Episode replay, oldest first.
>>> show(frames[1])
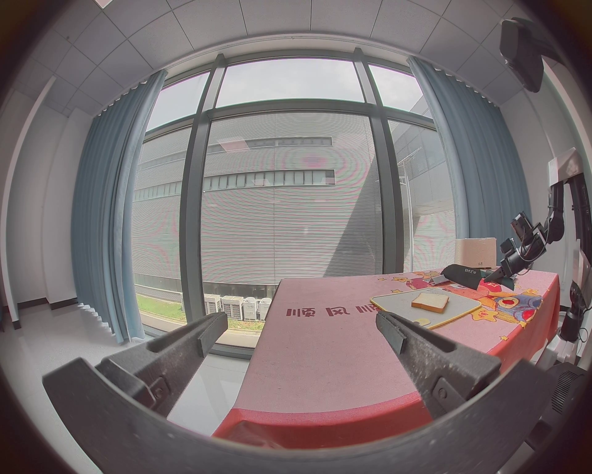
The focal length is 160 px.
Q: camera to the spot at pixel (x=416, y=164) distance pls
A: The depth is 1.043 m.
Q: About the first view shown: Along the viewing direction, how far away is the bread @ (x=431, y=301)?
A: 0.304 m from the camera.
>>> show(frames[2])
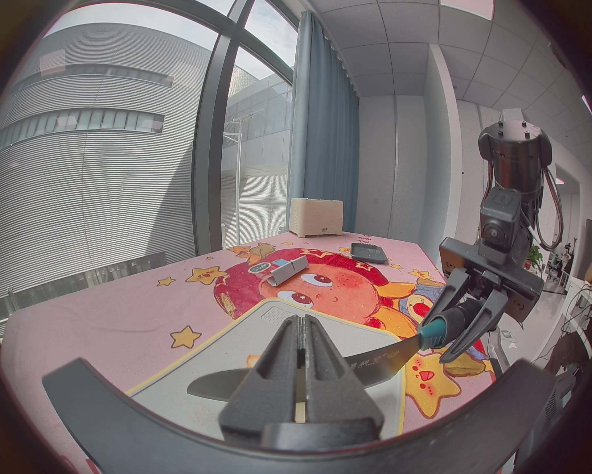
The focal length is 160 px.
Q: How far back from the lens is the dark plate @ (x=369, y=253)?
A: 0.480 m from the camera.
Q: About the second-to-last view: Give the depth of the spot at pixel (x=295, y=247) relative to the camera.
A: Roughly 1.067 m.
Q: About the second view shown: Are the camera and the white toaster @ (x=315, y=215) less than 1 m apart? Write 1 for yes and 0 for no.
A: 1
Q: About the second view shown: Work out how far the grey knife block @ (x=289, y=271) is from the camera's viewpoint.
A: Roughly 0.314 m from the viewpoint.
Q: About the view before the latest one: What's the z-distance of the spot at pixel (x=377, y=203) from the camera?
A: 1.059 m or so.
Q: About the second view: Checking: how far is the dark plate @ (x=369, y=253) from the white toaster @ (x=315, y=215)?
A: It's about 0.262 m.
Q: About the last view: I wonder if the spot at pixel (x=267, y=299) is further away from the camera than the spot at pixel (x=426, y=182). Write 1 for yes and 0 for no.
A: 0
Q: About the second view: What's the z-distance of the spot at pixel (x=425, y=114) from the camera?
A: About 1.818 m.
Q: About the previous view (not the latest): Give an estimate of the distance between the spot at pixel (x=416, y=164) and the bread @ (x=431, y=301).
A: I'd say 1.223 m.
